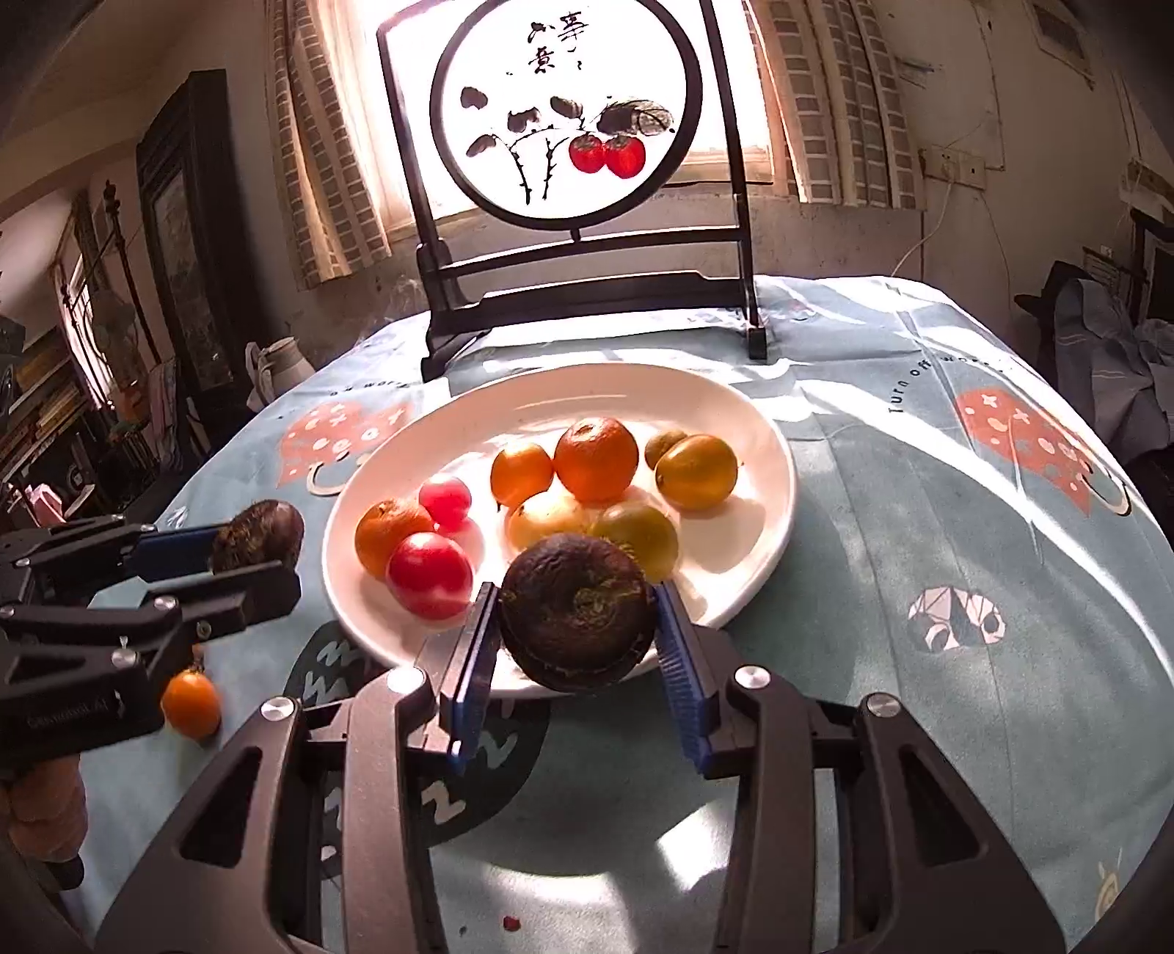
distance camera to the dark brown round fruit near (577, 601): 10.8 centimetres
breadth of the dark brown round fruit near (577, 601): 3.9 centimetres
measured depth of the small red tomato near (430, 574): 18.1 centimetres
